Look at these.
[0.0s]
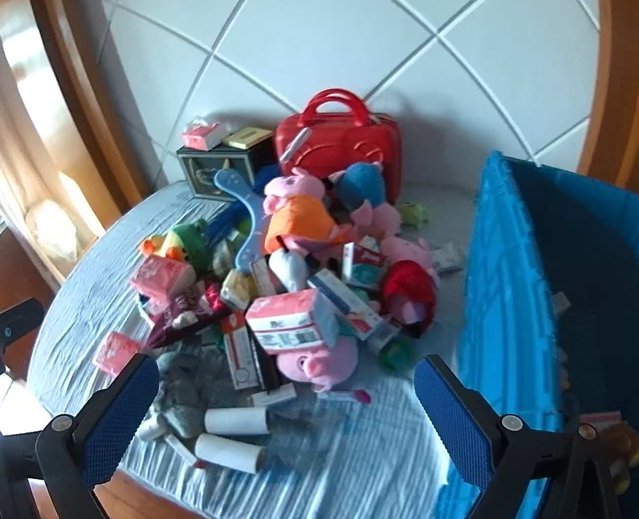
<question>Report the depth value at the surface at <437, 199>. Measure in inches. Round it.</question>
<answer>approx. 32 in</answer>
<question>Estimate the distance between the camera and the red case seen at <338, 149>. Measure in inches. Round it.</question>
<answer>approx. 27 in</answer>
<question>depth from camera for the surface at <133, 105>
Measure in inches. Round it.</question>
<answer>approx. 34 in</answer>
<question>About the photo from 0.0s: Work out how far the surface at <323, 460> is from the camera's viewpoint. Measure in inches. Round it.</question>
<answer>approx. 16 in</answer>
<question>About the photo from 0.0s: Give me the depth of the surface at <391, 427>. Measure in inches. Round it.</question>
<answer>approx. 17 in</answer>
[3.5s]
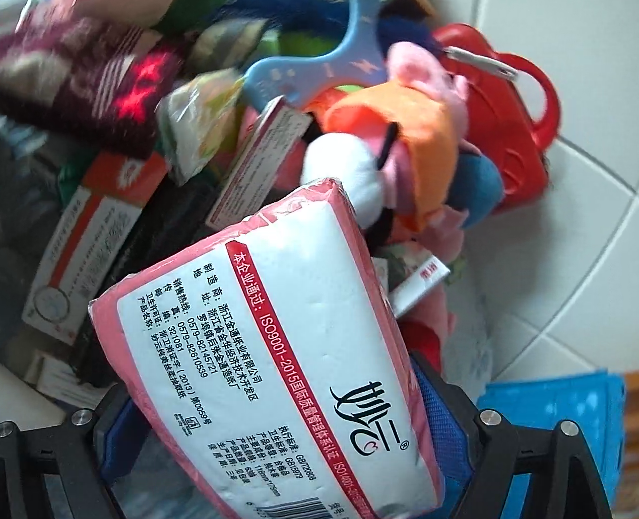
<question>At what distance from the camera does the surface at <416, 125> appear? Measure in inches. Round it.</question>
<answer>approx. 8 in</answer>
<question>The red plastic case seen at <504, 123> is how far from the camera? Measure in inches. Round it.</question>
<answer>approx. 14 in</answer>
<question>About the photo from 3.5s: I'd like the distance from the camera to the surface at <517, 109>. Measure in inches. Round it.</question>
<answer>approx. 13 in</answer>
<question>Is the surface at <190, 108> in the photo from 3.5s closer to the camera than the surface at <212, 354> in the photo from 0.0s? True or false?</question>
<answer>true</answer>
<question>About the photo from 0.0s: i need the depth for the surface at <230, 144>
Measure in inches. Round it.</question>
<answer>approx. 31 in</answer>
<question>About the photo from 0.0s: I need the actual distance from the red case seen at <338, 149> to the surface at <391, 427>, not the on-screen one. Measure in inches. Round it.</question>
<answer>approx. 23 in</answer>
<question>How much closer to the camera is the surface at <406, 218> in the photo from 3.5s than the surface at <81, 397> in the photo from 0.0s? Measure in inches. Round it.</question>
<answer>9 in</answer>
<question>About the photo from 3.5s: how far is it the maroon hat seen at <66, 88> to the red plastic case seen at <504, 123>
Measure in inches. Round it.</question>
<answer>approx. 19 in</answer>
